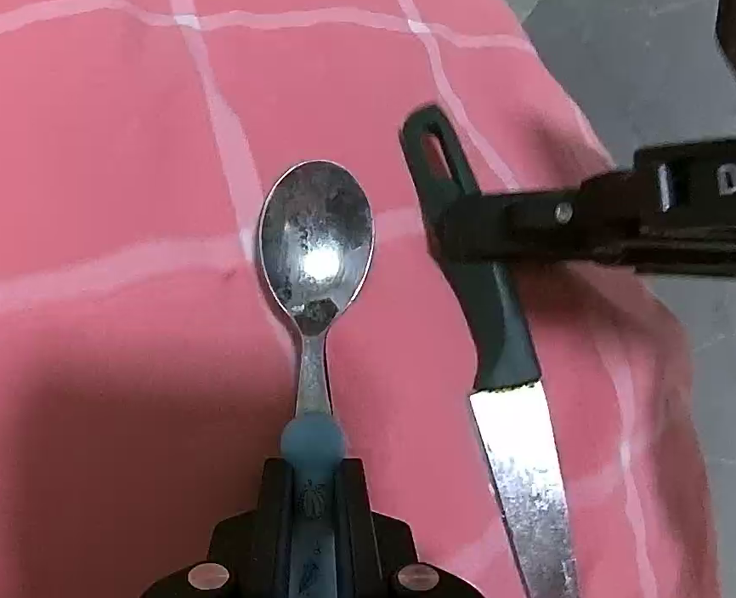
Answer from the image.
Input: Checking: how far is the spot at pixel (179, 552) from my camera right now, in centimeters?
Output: 10.8 centimeters
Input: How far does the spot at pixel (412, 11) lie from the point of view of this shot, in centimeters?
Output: 23.5 centimeters
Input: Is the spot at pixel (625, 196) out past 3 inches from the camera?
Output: yes
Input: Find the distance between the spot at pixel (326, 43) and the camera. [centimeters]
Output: 19.7 centimeters
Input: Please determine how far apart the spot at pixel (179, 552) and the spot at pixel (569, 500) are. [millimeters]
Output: 123 millimeters
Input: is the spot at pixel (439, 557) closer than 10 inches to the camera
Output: yes
